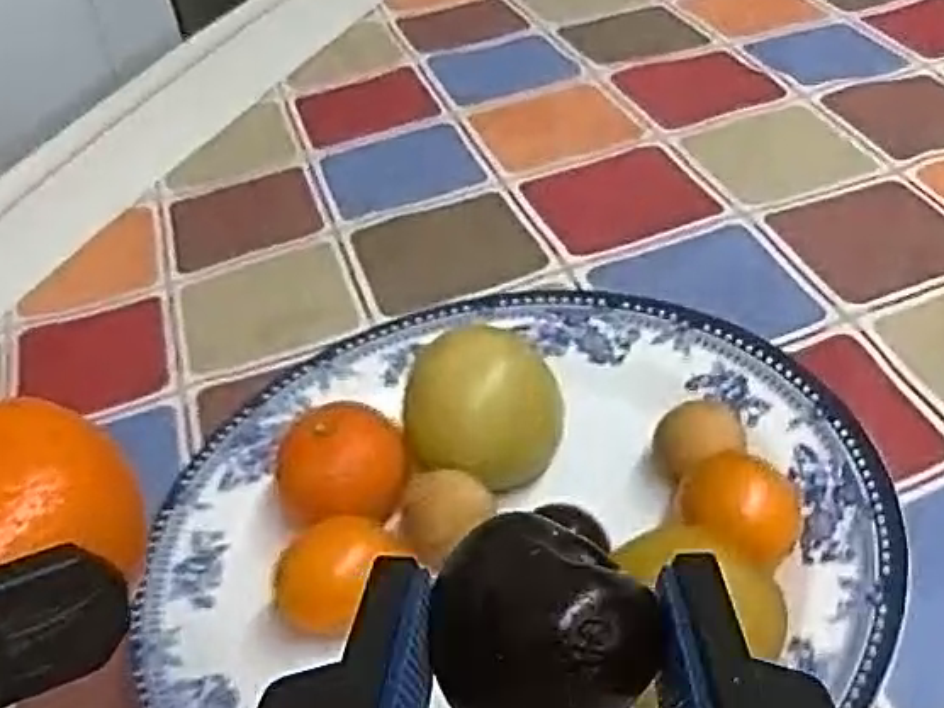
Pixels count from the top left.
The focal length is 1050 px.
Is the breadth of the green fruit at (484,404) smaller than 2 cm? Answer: no
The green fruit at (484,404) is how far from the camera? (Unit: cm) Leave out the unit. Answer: 29.5
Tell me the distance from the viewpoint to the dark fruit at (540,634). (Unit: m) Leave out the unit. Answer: 0.109
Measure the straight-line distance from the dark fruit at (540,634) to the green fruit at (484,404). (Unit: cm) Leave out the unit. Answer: 18.7
